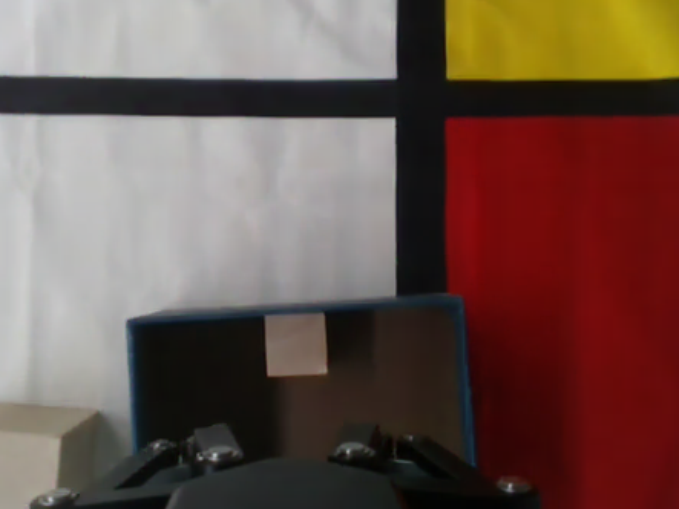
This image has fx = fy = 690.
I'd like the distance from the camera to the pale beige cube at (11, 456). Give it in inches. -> 11.1
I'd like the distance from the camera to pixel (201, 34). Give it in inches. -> 13.8
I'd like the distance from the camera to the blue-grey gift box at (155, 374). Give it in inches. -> 13.0
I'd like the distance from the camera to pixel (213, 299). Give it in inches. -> 13.6
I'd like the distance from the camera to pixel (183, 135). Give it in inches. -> 13.7
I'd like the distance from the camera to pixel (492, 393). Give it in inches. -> 13.9
